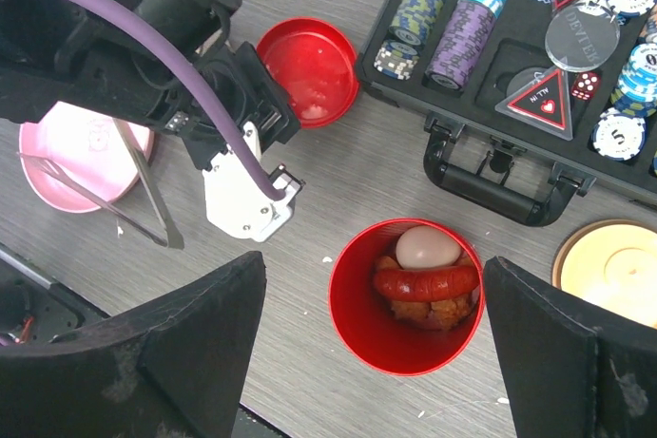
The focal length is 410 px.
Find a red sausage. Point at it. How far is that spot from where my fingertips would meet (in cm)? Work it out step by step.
Where the fingertips would meet: pixel (372, 264), depth ~ 14.9 cm
Red sausage: pixel (437, 285), depth ~ 35.6 cm
Ahead = object depth - fingertip depth = 35.6 - 14.9 = 20.7 cm
Right of the fingertips ~ 5.2 cm
Down from the fingertips ~ 4.3 cm
Straight-line distance = sqrt(ahead**2 + right**2 + down**2) = sqrt(20.7**2 + 5.2**2 + 4.3**2) = 21.8 cm
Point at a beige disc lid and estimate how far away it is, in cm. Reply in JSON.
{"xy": [619, 266], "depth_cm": 36.9}
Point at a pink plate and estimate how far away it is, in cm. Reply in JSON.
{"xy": [73, 138], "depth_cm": 53.2}
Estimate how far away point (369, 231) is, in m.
0.289
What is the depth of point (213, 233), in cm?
48.4
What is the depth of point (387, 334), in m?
0.339
